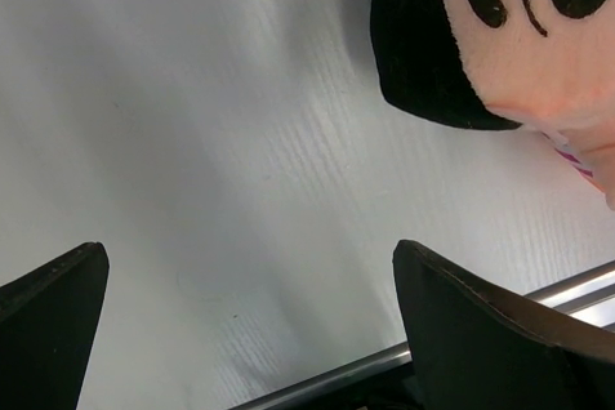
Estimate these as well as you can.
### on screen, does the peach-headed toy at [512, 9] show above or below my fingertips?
above

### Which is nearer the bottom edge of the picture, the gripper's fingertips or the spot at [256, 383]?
the spot at [256, 383]

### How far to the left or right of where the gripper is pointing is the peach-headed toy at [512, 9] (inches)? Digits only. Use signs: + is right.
3.0

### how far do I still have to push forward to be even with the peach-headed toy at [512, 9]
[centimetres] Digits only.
5.3

